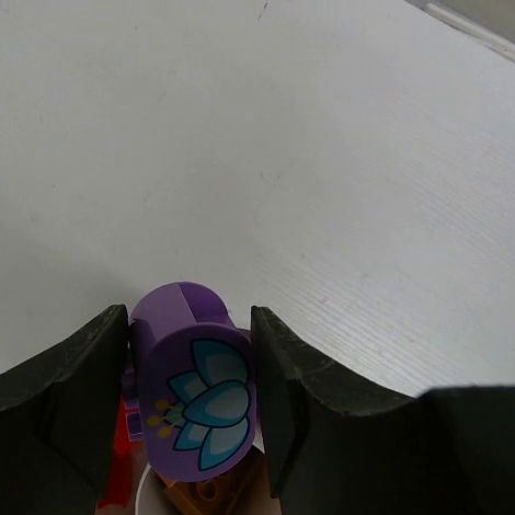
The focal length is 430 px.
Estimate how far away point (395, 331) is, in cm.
29.0
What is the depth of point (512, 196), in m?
0.301
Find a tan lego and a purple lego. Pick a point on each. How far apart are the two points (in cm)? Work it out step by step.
Tan lego: pixel (207, 499), depth ≈ 20.6 cm
Purple lego: pixel (193, 396), depth ≈ 12.9 cm
Offset across the image ≈ 7.3 cm
Depth offset = 20.6 - 12.9 = 7.7 cm
Straight-line distance = √(offset across the image² + depth offset²) = √(7.3² + 7.7²) = 10.6 cm
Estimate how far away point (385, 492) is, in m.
0.047
